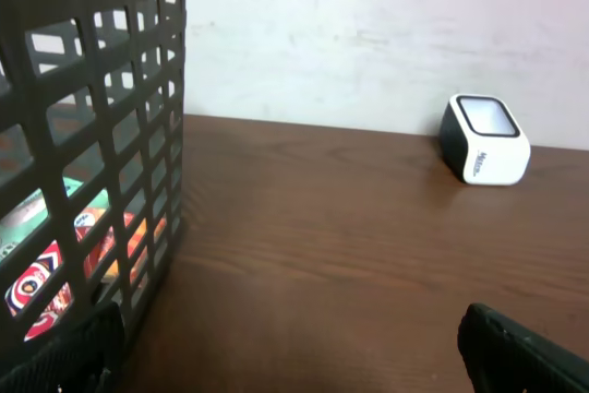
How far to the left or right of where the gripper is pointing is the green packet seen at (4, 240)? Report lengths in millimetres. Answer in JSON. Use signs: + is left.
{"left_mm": 208}
